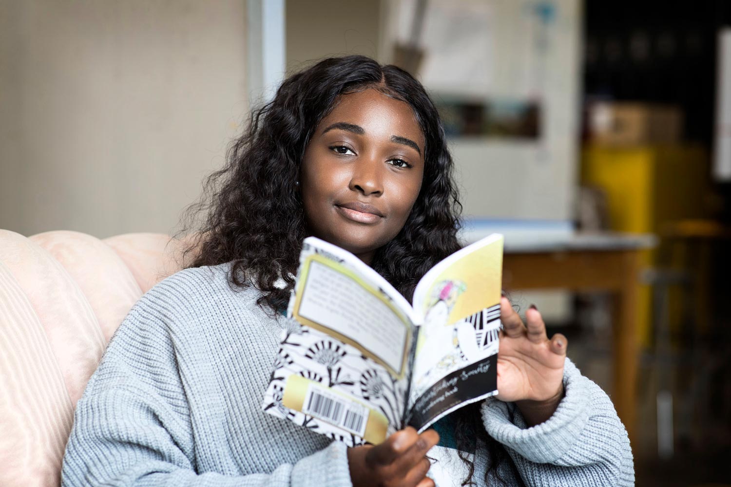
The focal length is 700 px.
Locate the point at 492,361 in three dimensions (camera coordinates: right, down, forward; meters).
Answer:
(0.15, 0.14, 0.80)

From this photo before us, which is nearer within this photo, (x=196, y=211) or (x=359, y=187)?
(x=359, y=187)

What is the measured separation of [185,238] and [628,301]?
6.89 feet

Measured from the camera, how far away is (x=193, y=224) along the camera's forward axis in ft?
5.48

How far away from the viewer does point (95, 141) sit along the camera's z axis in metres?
1.64

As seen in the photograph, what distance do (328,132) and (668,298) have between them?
187 inches

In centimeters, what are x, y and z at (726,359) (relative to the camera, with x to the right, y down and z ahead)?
(229, 74, 440)

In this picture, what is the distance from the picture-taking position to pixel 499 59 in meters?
4.45

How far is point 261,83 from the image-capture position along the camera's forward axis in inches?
67.0

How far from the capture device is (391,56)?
12.5 ft

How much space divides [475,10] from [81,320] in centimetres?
385

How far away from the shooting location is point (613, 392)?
2.98 metres

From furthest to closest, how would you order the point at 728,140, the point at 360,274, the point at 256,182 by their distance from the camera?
the point at 728,140 > the point at 256,182 > the point at 360,274

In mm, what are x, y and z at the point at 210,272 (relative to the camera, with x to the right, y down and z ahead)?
(-217, 41, 975)

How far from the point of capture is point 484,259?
775 millimetres

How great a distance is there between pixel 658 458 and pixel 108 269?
2381 millimetres

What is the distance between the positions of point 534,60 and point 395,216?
389cm

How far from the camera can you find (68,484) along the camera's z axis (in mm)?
811

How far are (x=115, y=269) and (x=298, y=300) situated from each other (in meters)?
0.53

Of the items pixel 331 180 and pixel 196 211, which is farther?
pixel 196 211

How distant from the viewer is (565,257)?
276 cm

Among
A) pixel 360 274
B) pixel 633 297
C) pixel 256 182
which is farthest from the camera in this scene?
pixel 633 297

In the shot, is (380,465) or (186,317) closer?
(380,465)
